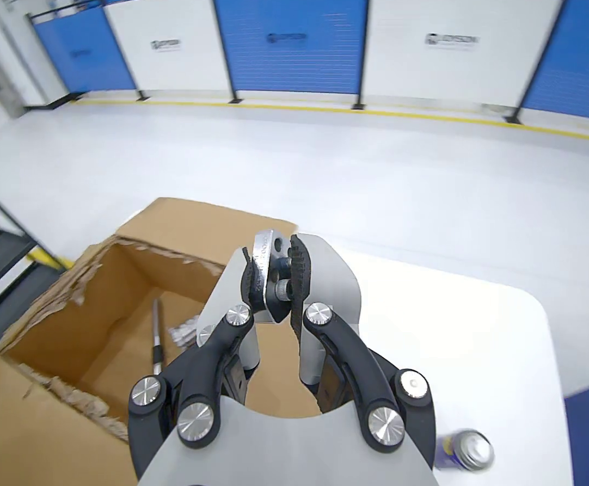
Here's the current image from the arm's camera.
- Is the dark spray can located at (466, 451) farther from the camera than the spot at pixel (234, 22)? Yes or no?
= no
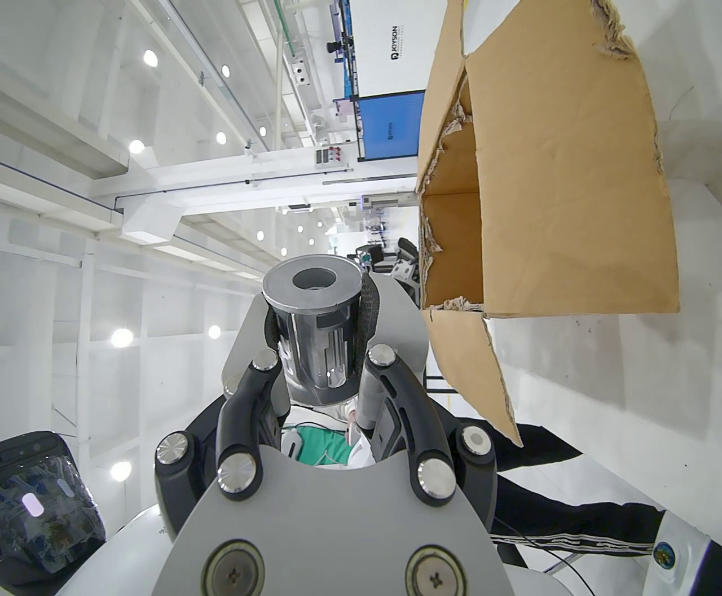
- Is the spot at pixel (392, 103) farther from the camera than the spot at pixel (362, 66)? Yes or no?
= yes
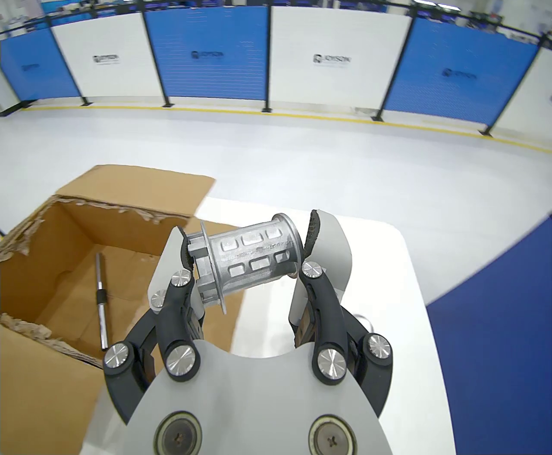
- Is the silver ribbed metal cylinder located at (243, 263) farther from the camera than the box located at (130, 189)? Yes or no?
= no
